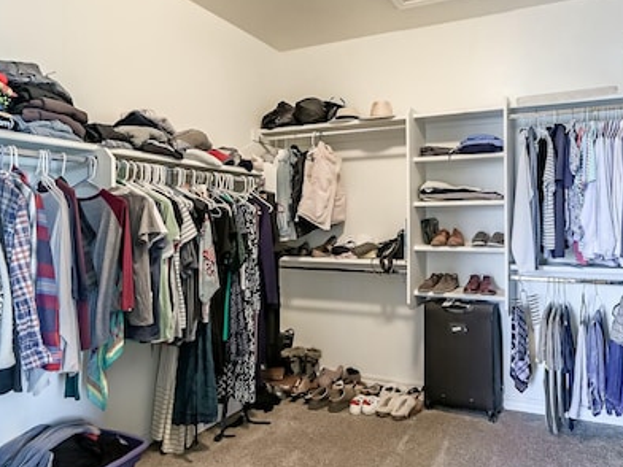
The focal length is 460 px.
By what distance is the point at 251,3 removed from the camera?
3.04 meters

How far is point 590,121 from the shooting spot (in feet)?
8.78

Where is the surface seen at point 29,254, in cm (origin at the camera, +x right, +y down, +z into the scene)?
(-101, 7, 184)

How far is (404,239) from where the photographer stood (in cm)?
310

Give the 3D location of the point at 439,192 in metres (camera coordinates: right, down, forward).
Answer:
(0.85, -0.27, 2.98)

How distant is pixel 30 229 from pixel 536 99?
105 inches

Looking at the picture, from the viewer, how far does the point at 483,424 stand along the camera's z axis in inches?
110

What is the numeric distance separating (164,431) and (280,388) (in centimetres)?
94

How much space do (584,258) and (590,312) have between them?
41 cm

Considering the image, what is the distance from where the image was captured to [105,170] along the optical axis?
7.29 ft

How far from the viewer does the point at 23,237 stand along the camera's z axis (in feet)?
6.03

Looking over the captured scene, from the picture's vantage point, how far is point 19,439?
212 cm

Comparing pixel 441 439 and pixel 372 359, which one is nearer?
pixel 441 439

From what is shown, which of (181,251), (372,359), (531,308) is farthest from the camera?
(372,359)

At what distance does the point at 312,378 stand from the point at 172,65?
233 cm

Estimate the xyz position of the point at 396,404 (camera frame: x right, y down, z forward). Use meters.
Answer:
(0.57, 1.11, 3.02)

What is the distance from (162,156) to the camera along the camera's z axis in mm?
2455

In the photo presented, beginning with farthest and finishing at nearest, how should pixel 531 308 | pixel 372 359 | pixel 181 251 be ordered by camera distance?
1. pixel 372 359
2. pixel 531 308
3. pixel 181 251

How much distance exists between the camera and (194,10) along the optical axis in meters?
3.09

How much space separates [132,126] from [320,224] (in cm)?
142

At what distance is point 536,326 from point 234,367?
73.7 inches

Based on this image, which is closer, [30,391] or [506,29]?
[30,391]
